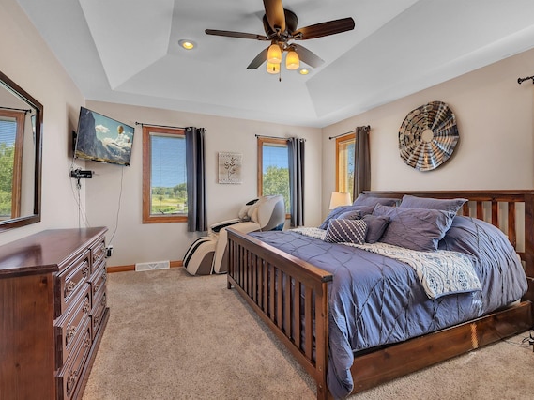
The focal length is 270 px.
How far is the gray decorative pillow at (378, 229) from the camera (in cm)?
260.0
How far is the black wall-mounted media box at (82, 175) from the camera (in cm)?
332.6
